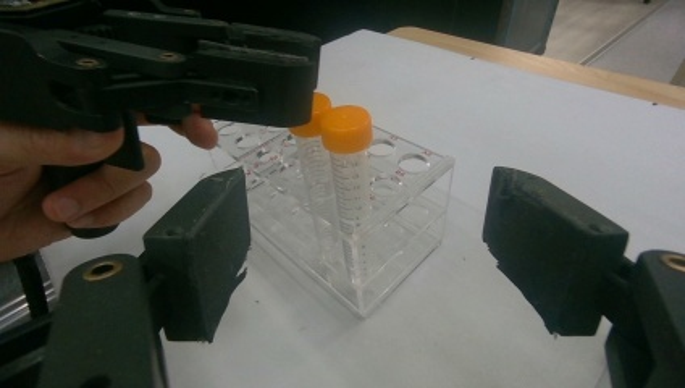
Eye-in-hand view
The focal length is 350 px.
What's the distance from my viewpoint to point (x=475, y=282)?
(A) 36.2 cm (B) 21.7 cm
B
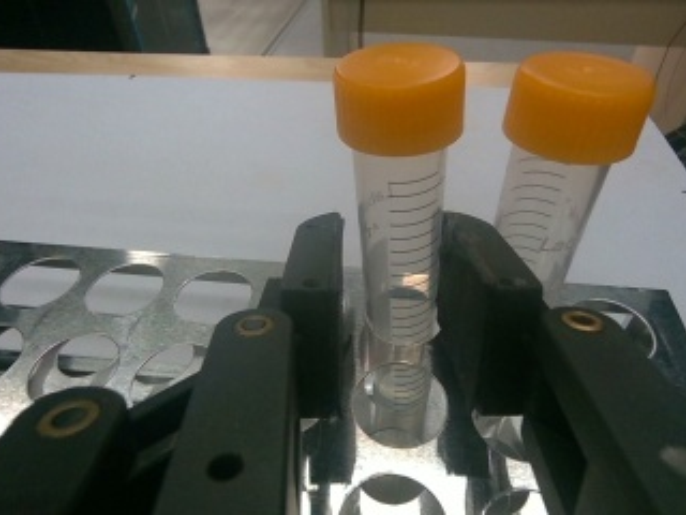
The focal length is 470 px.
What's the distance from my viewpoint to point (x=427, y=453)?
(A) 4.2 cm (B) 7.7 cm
B
